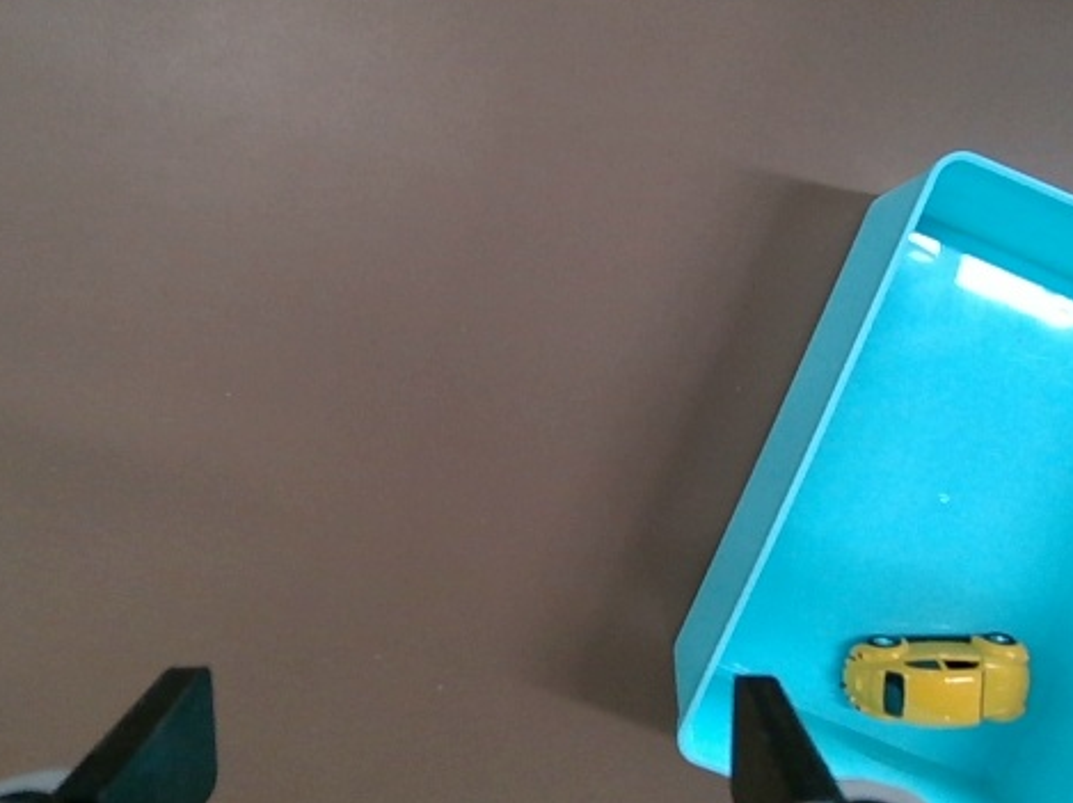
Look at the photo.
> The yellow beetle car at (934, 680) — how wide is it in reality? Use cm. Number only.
4.9
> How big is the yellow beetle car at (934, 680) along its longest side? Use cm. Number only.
10.4
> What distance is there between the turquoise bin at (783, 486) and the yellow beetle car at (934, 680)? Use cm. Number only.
16.9
